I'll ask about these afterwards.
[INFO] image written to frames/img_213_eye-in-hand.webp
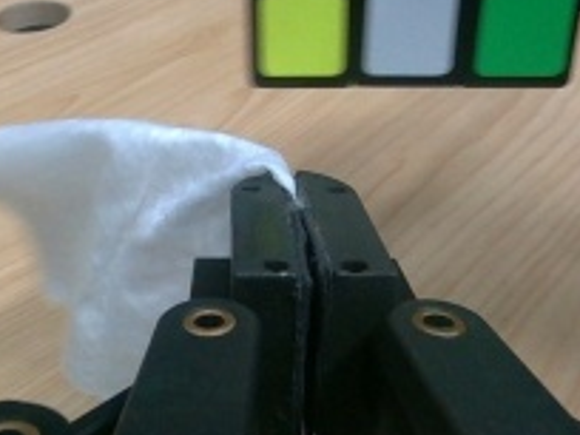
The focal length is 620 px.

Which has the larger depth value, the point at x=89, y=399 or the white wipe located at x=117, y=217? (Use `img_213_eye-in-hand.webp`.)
point at x=89, y=399
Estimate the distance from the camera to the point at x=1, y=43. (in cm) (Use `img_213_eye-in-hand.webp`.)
35.2
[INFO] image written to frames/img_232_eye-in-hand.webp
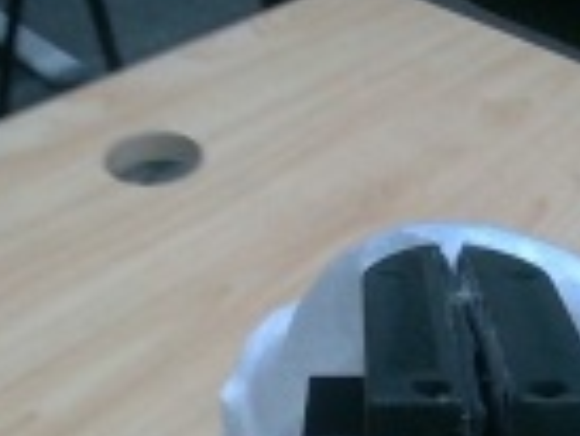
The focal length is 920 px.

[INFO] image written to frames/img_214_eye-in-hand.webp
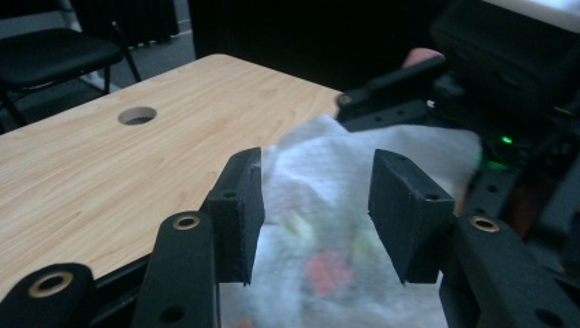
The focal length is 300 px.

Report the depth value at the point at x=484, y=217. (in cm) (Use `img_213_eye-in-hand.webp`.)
26.0
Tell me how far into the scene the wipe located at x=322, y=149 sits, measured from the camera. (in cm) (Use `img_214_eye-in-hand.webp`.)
12.0
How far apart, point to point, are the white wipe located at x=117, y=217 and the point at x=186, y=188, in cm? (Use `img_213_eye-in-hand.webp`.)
2.3
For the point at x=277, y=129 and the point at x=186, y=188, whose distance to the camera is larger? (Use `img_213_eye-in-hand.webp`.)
point at x=277, y=129
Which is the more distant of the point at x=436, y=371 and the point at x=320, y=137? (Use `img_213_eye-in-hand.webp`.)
point at x=320, y=137
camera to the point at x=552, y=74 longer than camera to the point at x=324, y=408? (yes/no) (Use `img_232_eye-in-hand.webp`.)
Yes
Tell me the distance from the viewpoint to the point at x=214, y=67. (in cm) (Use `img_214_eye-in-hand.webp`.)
54.6
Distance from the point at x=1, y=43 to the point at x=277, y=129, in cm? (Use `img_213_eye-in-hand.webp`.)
18.5
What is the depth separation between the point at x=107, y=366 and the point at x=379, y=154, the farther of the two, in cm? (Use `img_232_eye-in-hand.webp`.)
11.8
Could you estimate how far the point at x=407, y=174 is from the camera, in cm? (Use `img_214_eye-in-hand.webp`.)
8.3
